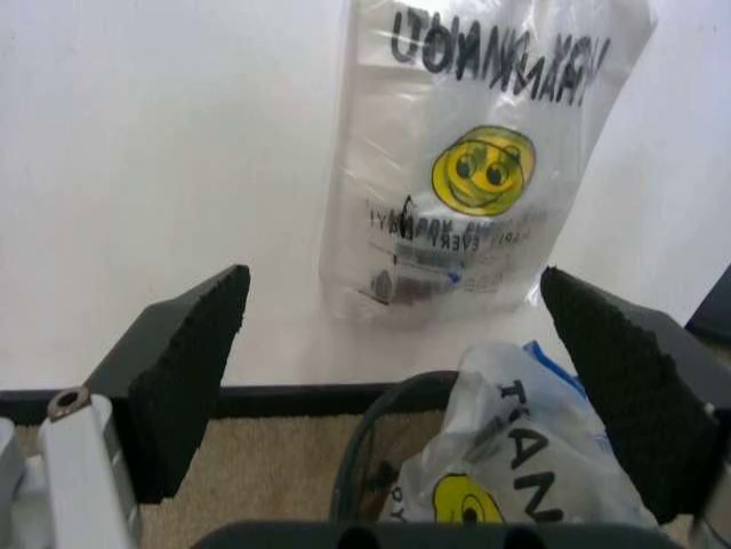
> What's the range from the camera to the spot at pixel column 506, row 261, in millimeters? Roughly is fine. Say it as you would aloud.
four hundred eighty-eight millimetres
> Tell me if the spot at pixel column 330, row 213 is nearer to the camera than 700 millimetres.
yes
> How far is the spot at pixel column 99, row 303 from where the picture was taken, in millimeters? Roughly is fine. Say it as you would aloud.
four hundred forty-four millimetres
